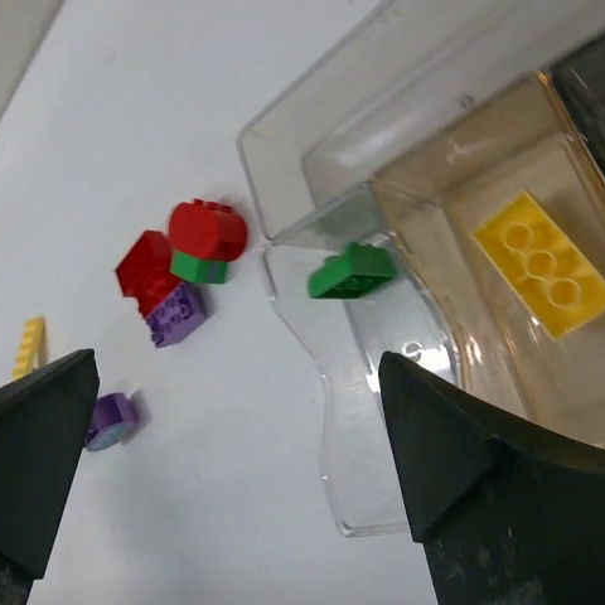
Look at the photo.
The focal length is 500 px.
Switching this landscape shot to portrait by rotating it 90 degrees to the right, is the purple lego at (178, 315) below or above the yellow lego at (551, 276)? above
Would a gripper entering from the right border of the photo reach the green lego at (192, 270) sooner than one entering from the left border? no
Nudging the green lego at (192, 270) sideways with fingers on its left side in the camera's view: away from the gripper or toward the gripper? toward the gripper
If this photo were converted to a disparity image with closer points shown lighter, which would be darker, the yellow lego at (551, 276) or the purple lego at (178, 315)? the purple lego
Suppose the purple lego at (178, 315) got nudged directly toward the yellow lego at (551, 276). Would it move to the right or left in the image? right
